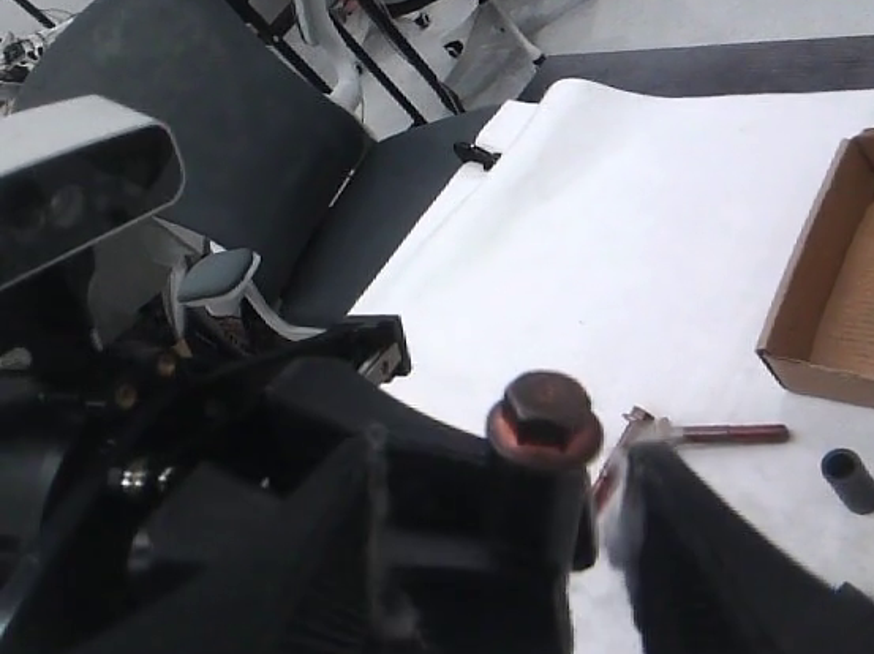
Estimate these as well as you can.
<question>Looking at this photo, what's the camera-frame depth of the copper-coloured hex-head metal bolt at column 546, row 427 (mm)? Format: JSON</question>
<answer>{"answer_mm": 120}</answer>
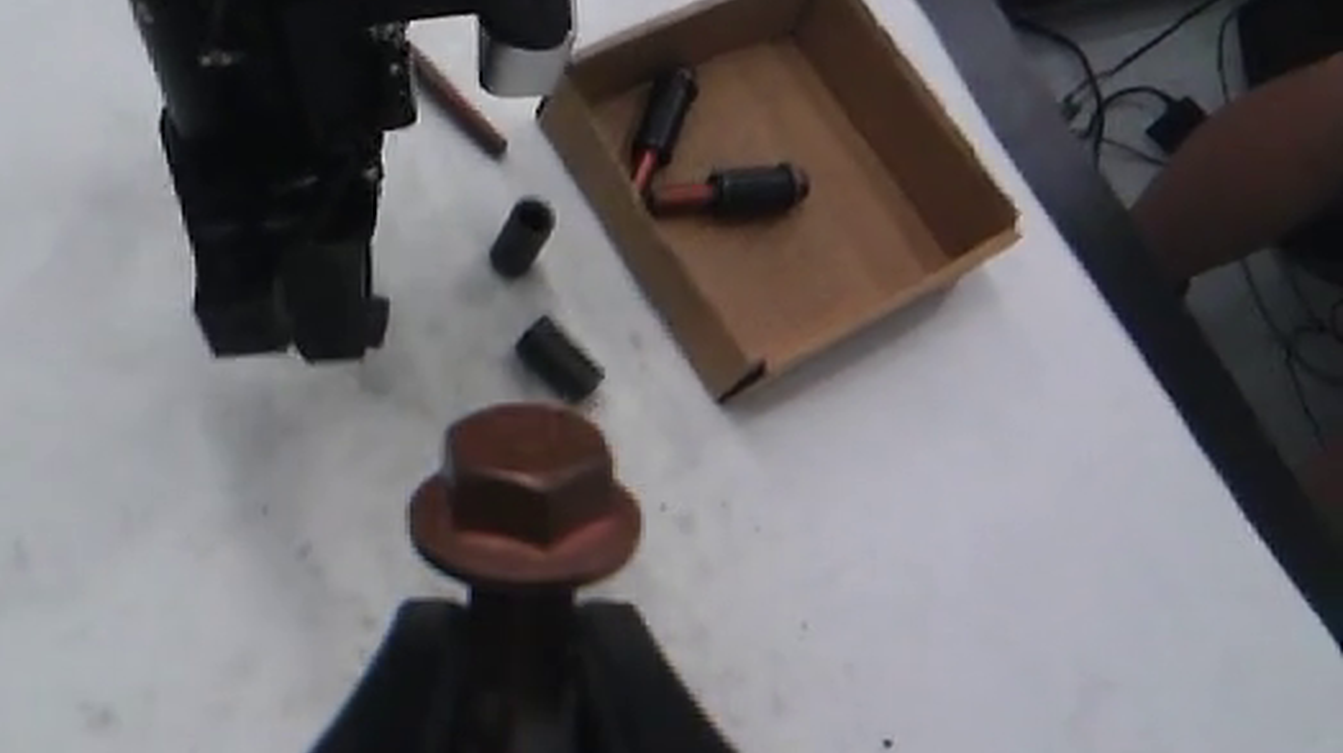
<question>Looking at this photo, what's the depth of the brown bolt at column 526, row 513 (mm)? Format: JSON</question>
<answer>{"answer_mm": 103}</answer>
